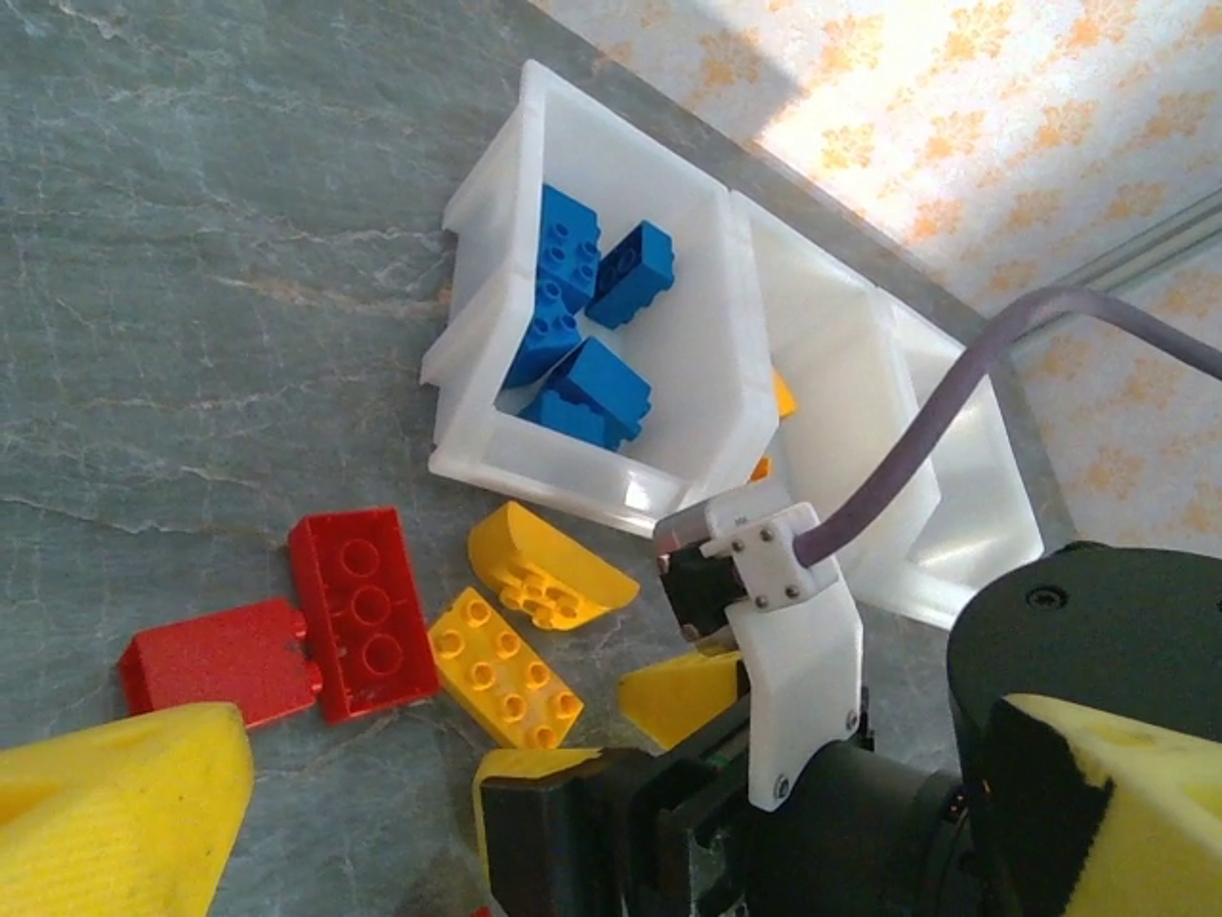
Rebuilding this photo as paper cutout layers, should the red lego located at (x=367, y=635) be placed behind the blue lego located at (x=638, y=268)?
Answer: no
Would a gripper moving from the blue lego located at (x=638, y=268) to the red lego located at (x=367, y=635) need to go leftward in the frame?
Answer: yes
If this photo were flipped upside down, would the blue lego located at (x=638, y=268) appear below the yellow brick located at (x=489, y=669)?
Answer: yes
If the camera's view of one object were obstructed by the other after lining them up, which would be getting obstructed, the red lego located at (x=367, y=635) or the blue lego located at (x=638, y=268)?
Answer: the blue lego
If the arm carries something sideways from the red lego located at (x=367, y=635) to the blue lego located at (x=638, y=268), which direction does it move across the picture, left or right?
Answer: right
